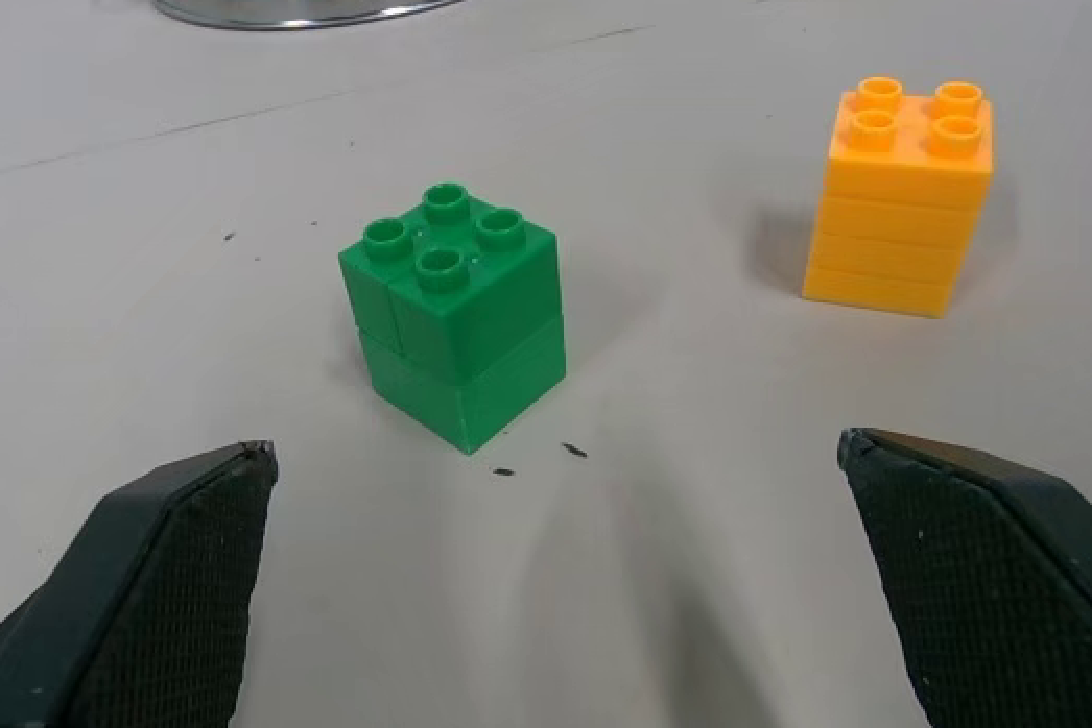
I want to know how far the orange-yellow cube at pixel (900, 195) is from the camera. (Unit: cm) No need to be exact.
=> 16 cm
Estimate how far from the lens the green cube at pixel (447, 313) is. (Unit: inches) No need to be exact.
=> 5 in
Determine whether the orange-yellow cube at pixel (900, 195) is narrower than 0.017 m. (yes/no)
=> no
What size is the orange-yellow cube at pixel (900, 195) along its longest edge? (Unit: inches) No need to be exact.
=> 2 in
